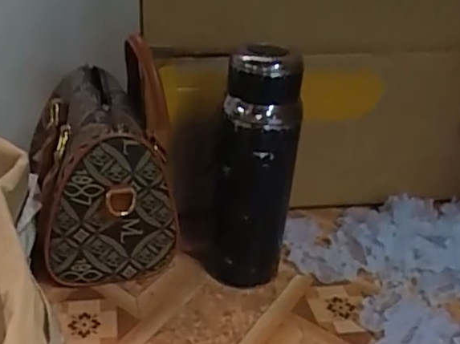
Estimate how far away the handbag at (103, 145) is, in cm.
60.4
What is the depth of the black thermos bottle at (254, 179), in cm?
53.5
